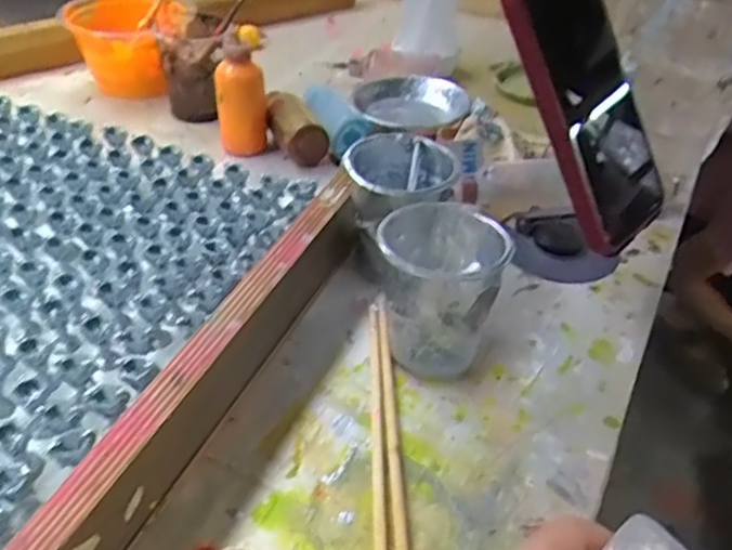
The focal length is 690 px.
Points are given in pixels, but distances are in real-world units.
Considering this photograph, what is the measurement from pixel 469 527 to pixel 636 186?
239mm

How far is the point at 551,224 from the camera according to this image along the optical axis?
0.47 metres

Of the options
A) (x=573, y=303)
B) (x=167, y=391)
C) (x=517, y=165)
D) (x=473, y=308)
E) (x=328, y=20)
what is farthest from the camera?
(x=328, y=20)

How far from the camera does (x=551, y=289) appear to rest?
17.26 inches

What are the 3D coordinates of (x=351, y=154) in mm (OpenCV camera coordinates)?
(-9, -70, 401)

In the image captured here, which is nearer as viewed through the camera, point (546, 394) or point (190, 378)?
point (190, 378)

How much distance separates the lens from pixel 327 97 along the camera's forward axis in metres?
0.55

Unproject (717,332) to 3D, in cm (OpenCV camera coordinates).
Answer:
(78.3, 12.9, 153.2)

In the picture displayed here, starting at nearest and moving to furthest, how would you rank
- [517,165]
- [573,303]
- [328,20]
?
[573,303], [517,165], [328,20]

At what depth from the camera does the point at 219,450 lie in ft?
1.07

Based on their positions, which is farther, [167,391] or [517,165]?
[517,165]

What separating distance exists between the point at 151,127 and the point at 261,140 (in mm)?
108

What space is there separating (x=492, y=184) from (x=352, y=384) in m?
0.20

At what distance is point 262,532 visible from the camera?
29.7cm

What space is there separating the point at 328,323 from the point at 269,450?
91 mm

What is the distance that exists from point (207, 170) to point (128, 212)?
0.07m

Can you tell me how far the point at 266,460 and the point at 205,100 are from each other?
339mm

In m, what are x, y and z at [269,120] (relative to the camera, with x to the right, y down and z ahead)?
(-0.077, -0.123, 0.547)

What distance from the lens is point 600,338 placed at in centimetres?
40.8

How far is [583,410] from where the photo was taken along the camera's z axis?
36.1 cm

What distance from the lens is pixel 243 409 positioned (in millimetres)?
347

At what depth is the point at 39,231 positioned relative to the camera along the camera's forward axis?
41.2cm

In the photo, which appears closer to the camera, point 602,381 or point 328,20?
point 602,381
